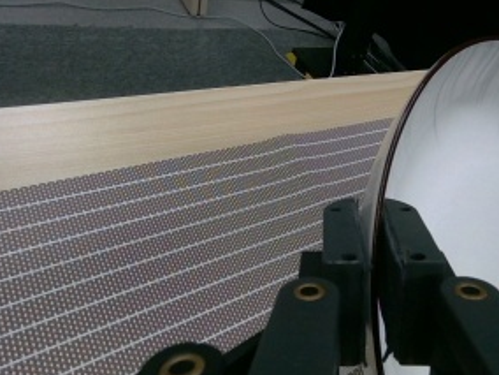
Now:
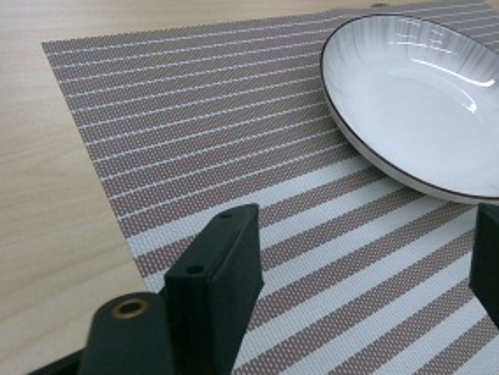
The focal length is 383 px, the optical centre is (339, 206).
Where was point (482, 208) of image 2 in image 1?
on the gripper
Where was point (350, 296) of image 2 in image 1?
out of view
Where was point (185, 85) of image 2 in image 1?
[37, 303]
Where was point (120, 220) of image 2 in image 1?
out of view
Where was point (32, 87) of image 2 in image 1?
out of view
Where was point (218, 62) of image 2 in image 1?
[100, 251]
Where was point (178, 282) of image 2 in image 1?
on the gripper
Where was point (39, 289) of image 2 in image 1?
out of view
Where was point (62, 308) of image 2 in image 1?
out of view
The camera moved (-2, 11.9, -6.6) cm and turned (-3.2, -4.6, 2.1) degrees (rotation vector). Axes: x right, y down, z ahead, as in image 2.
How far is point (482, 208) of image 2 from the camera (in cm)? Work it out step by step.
Same point in image 1: it moves with the camera, so can't triangulate
Depth ≈ 9.9 cm
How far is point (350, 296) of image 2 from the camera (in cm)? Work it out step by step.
Same point in image 1: out of view, so can't triangulate
Depth ≈ 20.0 cm
